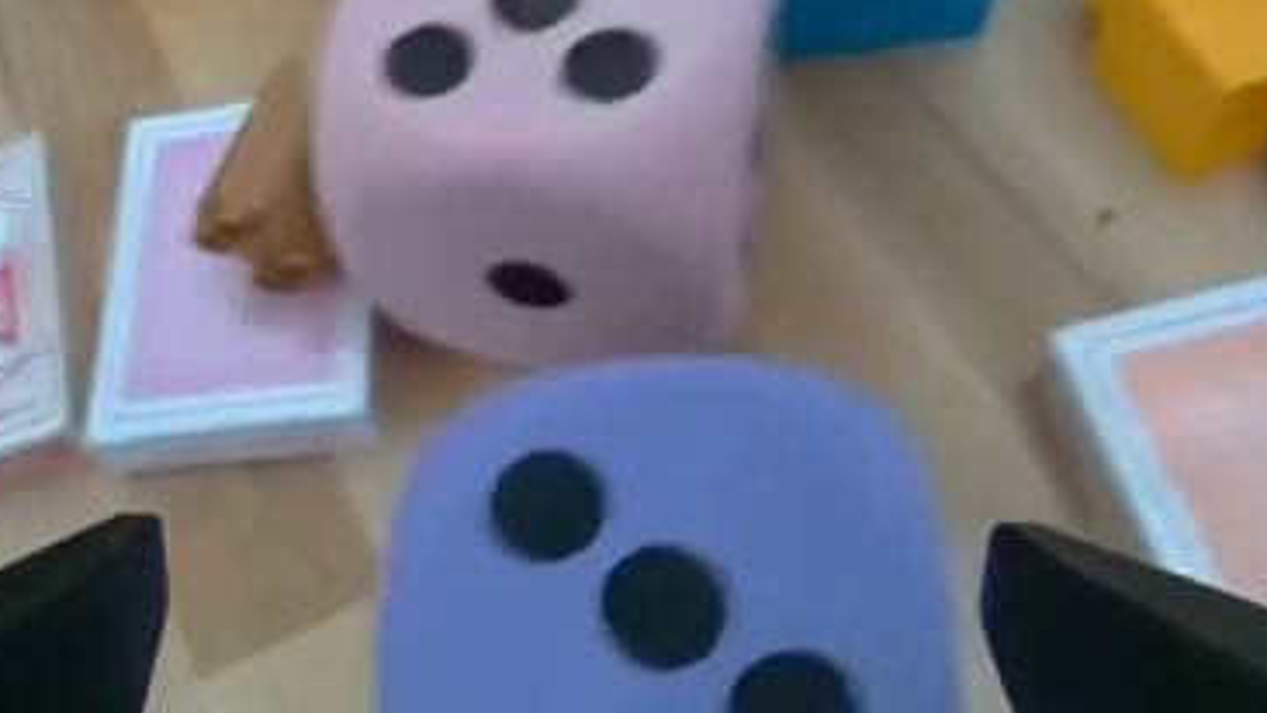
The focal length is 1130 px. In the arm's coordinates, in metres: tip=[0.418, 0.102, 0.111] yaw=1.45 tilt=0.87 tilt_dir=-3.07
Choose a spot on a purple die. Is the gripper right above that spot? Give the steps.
Purple die: pixel (666, 648)
Spot straight below the gripper: (633, 672)
Gap right in the image ~ 0.005 m
Gap up in the image ~ 0.003 m
Image right, in the arm's axes = (cos(yaw), sin(yaw)) = (cos(1.45), sin(1.45)) = (0.121, 0.993)
Image up, in the arm's axes = (-sin(yaw), cos(yaw)) = (-0.993, 0.121)
Move = gap right * image right + gap up * image up = 0.005 * (0.121, 0.993) + 0.003 * (-0.993, 0.121) = (-0.002, 0.005) m
Target = tip + move = (0.418, 0.102) + (-0.002, 0.005) = (0.416, 0.107) m
Length of the move = sqrt((-0.002)**2 + 0.005**2) = 0.005 m
Lined up (within 0.02 m)? 0.005 < 0.02, so yes
